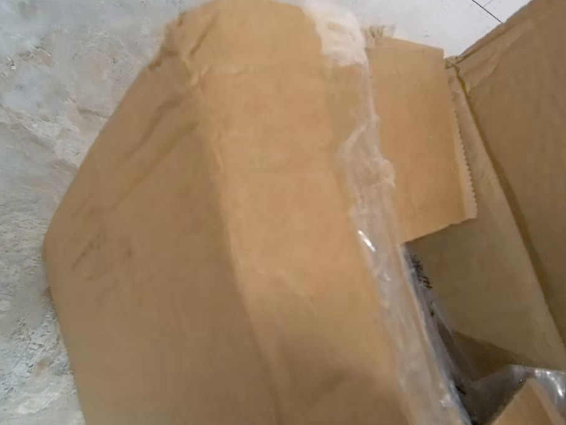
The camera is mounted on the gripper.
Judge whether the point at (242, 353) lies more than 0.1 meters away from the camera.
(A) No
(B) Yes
A
